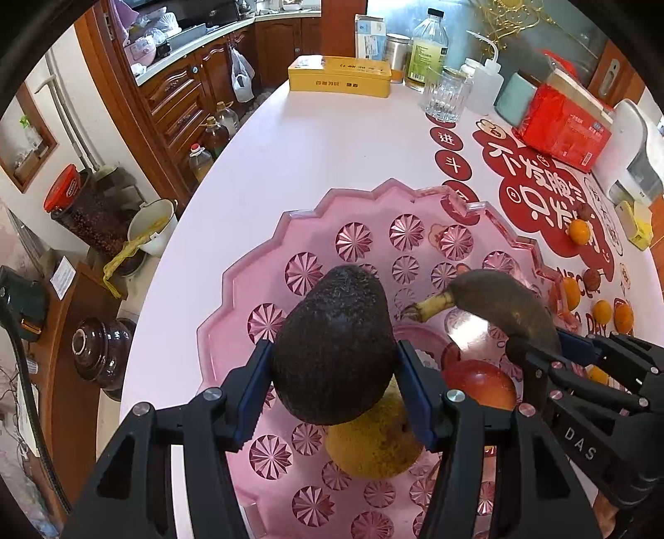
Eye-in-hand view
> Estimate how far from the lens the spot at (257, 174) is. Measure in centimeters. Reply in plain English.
Around 27.5 centimetres.
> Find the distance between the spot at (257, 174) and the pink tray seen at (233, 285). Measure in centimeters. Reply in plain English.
Estimated: 18.4 centimetres.
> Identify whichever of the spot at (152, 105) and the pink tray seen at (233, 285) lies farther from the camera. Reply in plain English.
Looks like the spot at (152, 105).
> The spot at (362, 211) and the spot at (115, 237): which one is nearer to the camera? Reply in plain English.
Pretty sure it's the spot at (362, 211).
